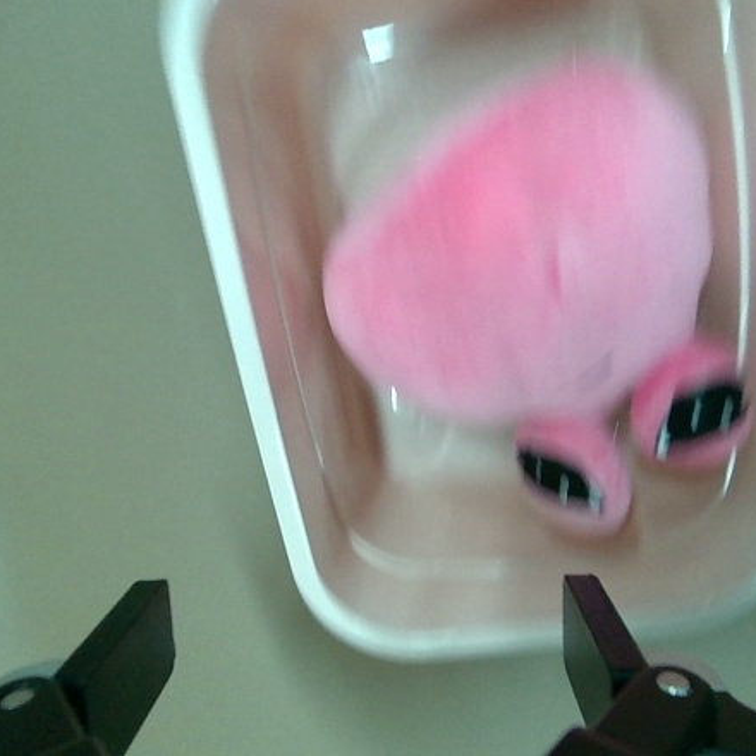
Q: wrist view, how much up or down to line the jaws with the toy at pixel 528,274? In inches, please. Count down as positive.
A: -3.0
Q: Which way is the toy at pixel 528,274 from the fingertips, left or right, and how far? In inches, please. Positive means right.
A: +2.4
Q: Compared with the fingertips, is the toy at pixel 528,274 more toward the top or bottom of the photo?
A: top
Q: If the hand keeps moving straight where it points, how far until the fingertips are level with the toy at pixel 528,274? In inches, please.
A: 4.8
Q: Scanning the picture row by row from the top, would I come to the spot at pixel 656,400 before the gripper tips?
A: yes
